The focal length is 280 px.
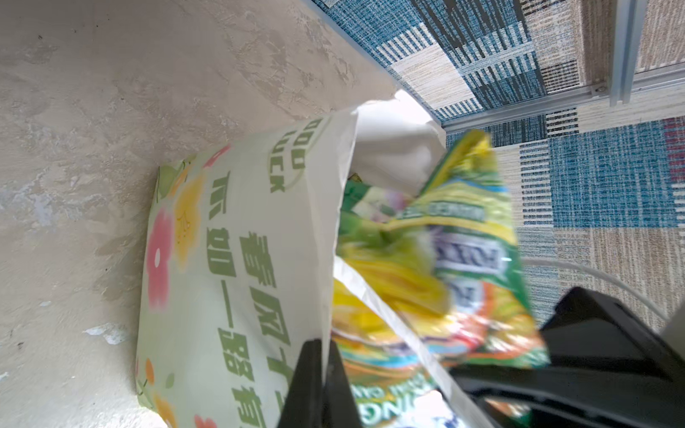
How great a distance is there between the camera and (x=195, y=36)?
0.30 m

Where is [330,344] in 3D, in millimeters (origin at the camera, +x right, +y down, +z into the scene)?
(-4, 37, 90)

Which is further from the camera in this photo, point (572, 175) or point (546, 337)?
point (572, 175)

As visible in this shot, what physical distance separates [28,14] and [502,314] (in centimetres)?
37.3

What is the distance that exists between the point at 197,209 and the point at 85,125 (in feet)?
0.56

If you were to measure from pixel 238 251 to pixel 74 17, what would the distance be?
0.900ft

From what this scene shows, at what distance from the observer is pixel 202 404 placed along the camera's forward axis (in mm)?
155

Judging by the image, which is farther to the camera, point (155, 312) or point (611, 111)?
point (611, 111)

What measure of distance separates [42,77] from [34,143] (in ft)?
0.17

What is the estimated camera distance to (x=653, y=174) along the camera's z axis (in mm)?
649

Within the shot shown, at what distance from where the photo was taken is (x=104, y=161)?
0.24 meters

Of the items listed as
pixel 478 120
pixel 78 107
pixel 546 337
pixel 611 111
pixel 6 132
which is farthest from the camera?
pixel 478 120

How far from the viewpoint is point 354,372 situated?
12.5 cm

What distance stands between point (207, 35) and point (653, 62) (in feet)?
2.84

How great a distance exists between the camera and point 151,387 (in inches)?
8.56

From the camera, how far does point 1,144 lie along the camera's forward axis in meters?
0.19

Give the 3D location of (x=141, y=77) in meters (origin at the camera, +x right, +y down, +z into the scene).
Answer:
(-0.200, -0.128, 0.258)

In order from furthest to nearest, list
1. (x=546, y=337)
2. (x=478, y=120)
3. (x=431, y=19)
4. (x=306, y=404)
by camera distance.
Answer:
(x=478, y=120) > (x=431, y=19) > (x=546, y=337) > (x=306, y=404)

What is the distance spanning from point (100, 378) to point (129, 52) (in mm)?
280

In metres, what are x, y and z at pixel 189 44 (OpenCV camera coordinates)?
(-0.172, -0.178, 0.294)

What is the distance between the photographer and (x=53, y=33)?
208 millimetres

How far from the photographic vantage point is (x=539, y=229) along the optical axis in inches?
30.04
